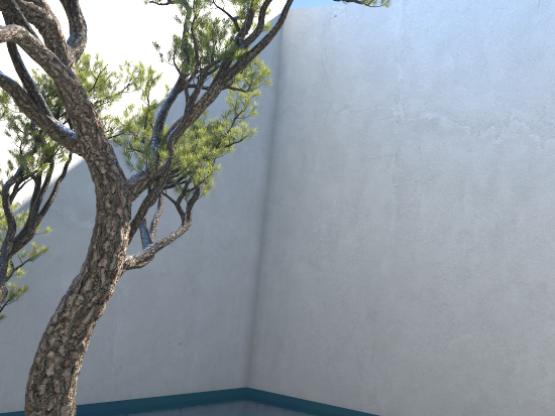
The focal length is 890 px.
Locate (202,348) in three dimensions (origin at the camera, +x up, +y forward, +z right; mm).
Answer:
(-942, 6071, -500)

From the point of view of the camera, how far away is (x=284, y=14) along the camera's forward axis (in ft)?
11.1

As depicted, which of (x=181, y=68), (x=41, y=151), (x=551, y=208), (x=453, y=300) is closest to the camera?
(x=181, y=68)

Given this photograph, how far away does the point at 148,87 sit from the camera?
391 centimetres

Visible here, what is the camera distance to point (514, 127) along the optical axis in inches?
209

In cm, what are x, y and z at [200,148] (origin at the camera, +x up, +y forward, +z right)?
(23, 344, -29)

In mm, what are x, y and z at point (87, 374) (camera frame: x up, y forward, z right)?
(-972, 5344, -1103)

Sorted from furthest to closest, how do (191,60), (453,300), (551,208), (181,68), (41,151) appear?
(453,300)
(551,208)
(41,151)
(191,60)
(181,68)

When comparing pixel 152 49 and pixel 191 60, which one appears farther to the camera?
pixel 152 49

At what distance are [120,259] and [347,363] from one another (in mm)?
3062

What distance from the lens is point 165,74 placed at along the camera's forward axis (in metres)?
5.70

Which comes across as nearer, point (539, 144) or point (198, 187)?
point (198, 187)

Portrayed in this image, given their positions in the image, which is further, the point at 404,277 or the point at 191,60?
the point at 404,277

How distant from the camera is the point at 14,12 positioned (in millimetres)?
2903

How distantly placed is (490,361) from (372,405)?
902mm

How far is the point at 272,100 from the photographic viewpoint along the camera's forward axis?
256 inches

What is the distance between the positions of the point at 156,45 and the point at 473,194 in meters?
2.74

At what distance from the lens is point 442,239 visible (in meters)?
5.55

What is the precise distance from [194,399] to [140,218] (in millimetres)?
3055

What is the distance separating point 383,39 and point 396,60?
19 centimetres

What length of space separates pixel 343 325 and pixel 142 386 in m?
1.35

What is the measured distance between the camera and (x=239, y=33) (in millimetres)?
3403

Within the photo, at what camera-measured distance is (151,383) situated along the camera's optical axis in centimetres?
574
